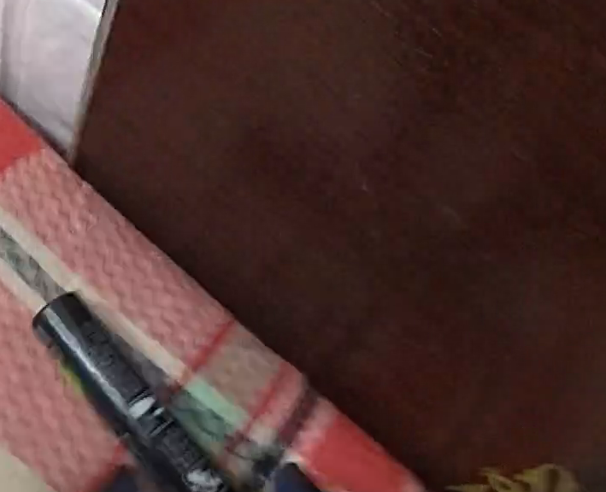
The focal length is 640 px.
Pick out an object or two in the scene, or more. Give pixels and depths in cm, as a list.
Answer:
- dark wooden board (539, 130): 9.0 cm
- black marker (163, 437): 15.2 cm

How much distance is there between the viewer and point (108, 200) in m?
0.169

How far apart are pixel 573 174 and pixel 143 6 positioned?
0.281 feet

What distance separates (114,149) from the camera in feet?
0.505

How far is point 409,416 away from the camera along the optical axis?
153 mm

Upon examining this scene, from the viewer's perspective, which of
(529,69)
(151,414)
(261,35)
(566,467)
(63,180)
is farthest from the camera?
(63,180)

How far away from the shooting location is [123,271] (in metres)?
0.176

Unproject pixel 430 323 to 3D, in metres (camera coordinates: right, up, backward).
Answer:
(0.026, -0.015, -0.128)

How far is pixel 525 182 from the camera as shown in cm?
9.7

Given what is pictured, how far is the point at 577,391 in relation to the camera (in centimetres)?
11.4

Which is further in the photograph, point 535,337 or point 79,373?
point 79,373

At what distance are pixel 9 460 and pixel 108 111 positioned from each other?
0.090 meters

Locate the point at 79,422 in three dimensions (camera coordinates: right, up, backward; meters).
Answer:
(-0.057, -0.045, -0.152)

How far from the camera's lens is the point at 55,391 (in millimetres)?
153

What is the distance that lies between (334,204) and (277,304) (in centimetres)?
4.0

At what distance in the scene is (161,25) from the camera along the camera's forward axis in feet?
0.394

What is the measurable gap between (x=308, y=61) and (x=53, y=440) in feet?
0.362

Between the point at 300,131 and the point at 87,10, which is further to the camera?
the point at 87,10
